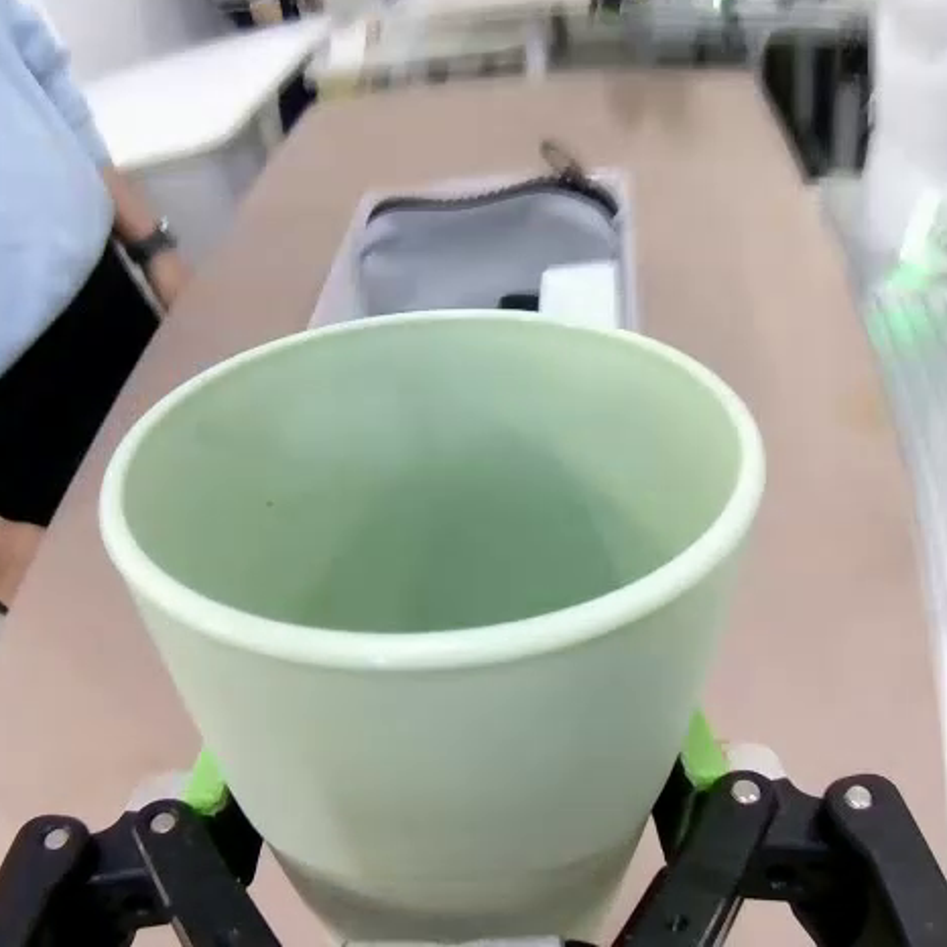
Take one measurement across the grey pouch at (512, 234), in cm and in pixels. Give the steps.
Actual span ≈ 19.9 cm
Opposite edges: (355, 289), (617, 199)
Span in pixels = √((617 - 355)² + (289 - 199)²) = 277 px
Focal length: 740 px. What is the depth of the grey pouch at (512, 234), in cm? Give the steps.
Depth = focal length · actual span / span in pixels = 740 · 19.9 / 277 = 53.2 cm
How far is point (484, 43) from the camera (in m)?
1.647
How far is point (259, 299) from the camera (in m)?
0.643
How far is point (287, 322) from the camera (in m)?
0.611
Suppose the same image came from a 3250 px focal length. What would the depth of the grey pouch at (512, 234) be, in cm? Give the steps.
Depth = focal length · actual span / span in pixels = 3250 · 19.9 / 277 = 233.5 cm
